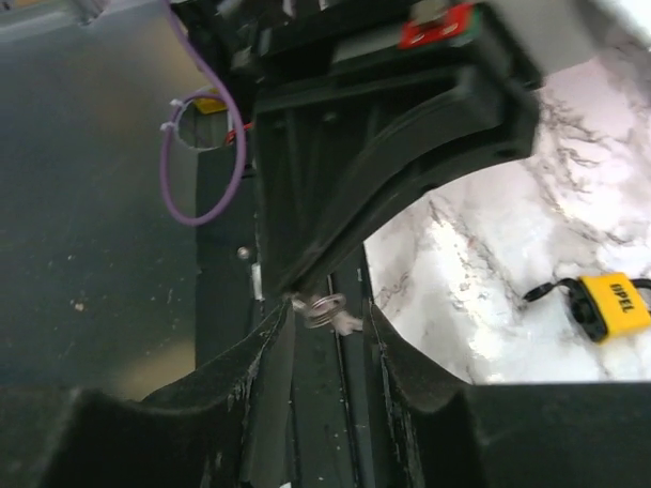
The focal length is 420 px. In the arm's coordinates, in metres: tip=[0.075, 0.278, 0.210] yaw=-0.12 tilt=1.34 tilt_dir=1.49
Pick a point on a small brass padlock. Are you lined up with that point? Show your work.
Small brass padlock: pixel (609, 307)
Where the gripper would land, going straight down: (378, 396)
Gap right in the picture: about 0.167 m
Gap up in the picture: about 0.048 m
Picture right, in the arm's axes = (cos(yaw), sin(yaw)) = (cos(-0.12), sin(-0.12)) = (0.993, -0.120)
Picture up, in the arm's axes = (-sin(yaw), cos(yaw)) = (0.120, 0.993)
Move = gap right * picture right + gap up * picture up = 0.167 * (0.993, -0.120) + 0.048 * (0.120, 0.993) = (0.172, 0.028) m
Goal = tip + move = (0.075, 0.278) + (0.172, 0.028) = (0.247, 0.306) m
Length of the move = sqrt(0.172^2 + 0.028^2) = 0.174 m
Lined up (within 0.02 m)? 0.174 >= 0.02, so no
